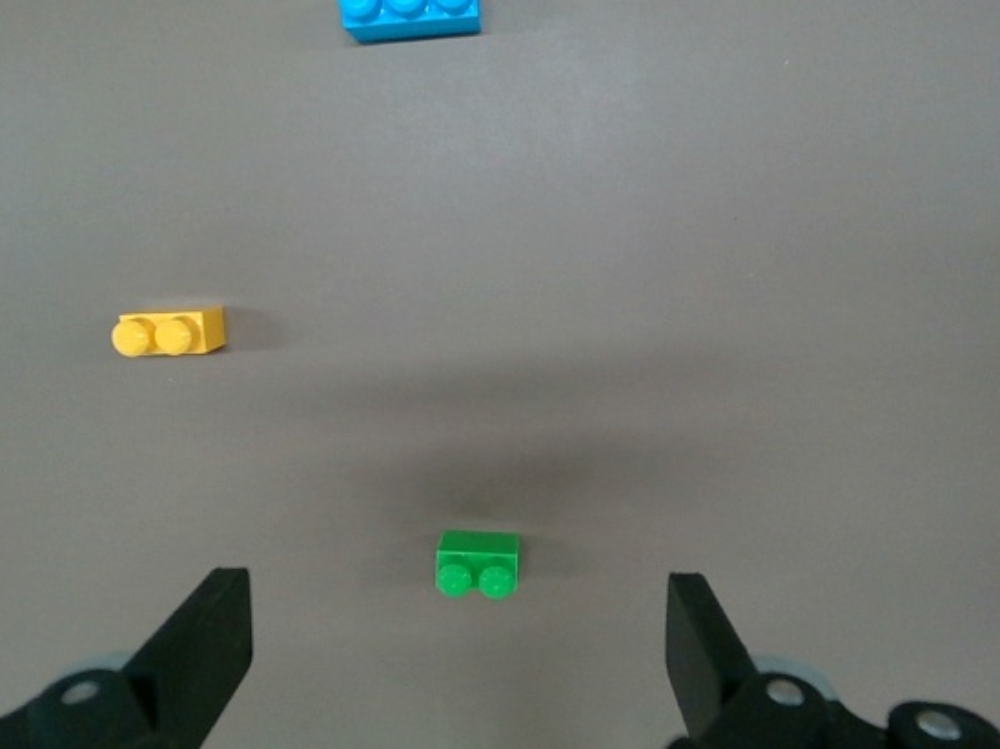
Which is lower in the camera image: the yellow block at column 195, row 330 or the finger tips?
the finger tips
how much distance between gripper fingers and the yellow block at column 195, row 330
approximately 413 mm
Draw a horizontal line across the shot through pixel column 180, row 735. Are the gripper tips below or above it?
above
